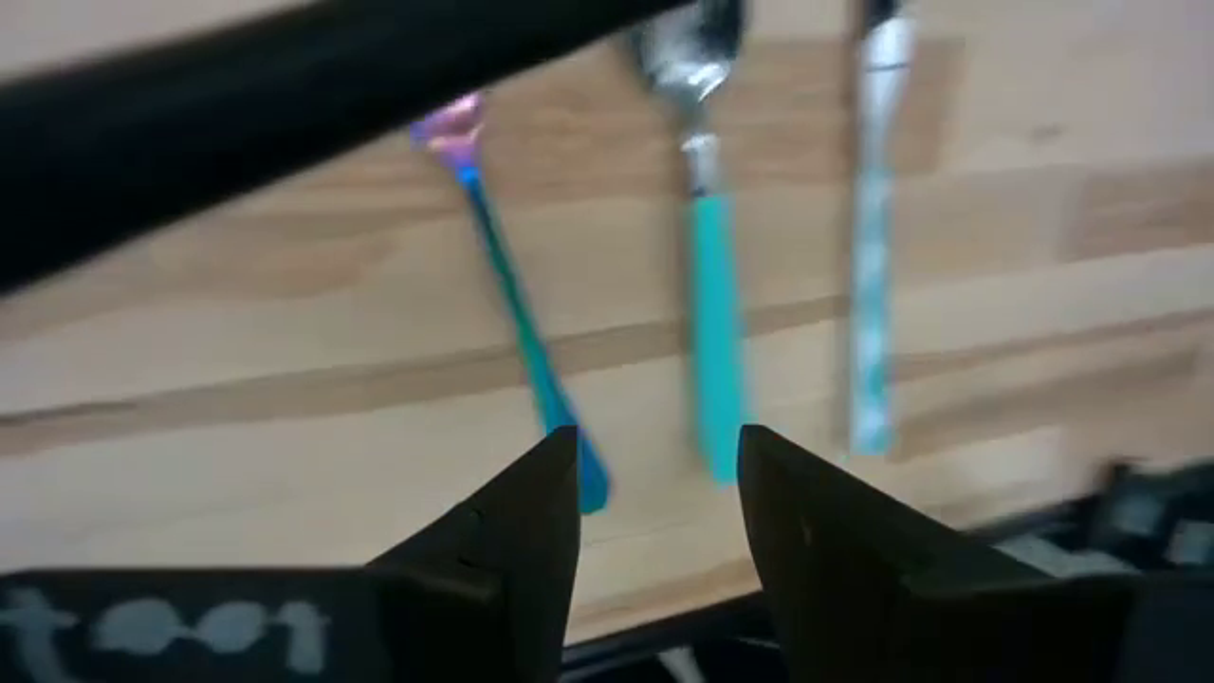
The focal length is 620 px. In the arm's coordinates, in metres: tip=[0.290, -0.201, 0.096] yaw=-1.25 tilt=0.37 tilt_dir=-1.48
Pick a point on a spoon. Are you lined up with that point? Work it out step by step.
Spoon: pixel (444, 131)
Going straight down, the gripper lands at: (521, 268)
Offset right in the picture ≈ -0.020 m
Offset up in the picture ≈ 0.045 m
Picture right, in the arm's axes = (cos(yaw), sin(yaw)) = (cos(-1.25), sin(-1.25)) = (0.315, -0.949)
Picture up, in the arm's axes = (-sin(yaw), cos(yaw)) = (0.949, 0.315)
Move = offset right * picture right + offset up * picture up = -0.020 * (0.315, -0.949) + 0.045 * (0.949, 0.315) = (0.036, 0.033) m
Goal = tip + move = (0.290, -0.201) + (0.036, 0.033) = (0.326, -0.168) m
Distance to move = sqrt(0.036^2 + 0.033^2) = 0.049 m
Lined up (within 0.02 m)? 0.049 >= 0.02, so no
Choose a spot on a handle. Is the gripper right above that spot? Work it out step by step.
Handle: pixel (714, 272)
Going straight down, the gripper lands at: (521, 268)
Offset right in the picture ≈ 0.066 m
Offset up in the picture ≈ -0.005 m
Picture right, in the arm's axes = (cos(yaw), sin(yaw)) = (cos(-1.25), sin(-1.25)) = (0.315, -0.949)
Picture up, in the arm's axes = (-sin(yaw), cos(yaw)) = (0.949, 0.315)
Move = offset right * picture right + offset up * picture up = 0.066 * (0.315, -0.949) + (-0.005) * (0.949, 0.315) = (0.016, -0.064) m
Goal = tip + move = (0.290, -0.201) + (0.016, -0.064) = (0.306, -0.265) m
Distance to move = sqrt(0.016^2 + (-0.064)^2) = 0.066 m
Lined up (within 0.02 m)? 0.066 >= 0.02, so no
